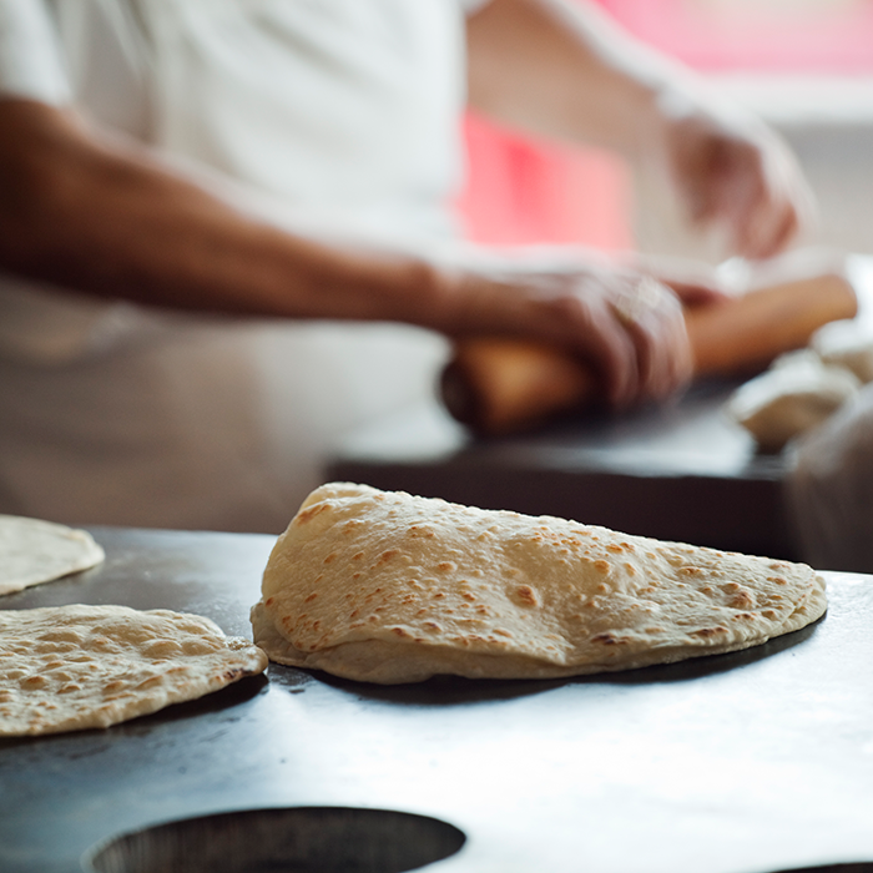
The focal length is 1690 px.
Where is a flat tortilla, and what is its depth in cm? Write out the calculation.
Location: (506, 593)
Edge pixels: (262, 588), (826, 602)
Size in pixels = √((826 - 262)² + (602 - 588)²) = 564 px
Real size ≈ 24.1 cm
Depth = focal length × real size / size in pixels = 1690 × 24.1 / 564 = 72.2 cm
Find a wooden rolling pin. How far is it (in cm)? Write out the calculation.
Location: (571, 384)
Edge pixels: (444, 403), (856, 302)
Size in pixels = √((856 - 444)² + (403 - 302)²) = 424 px
Real size ≈ 30.9 cm
Depth = focal length × real size / size in pixels = 1690 × 30.9 / 424 = 123.2 cm
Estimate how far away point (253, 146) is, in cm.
125.3
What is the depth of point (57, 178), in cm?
107.0
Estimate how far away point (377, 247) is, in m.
1.184
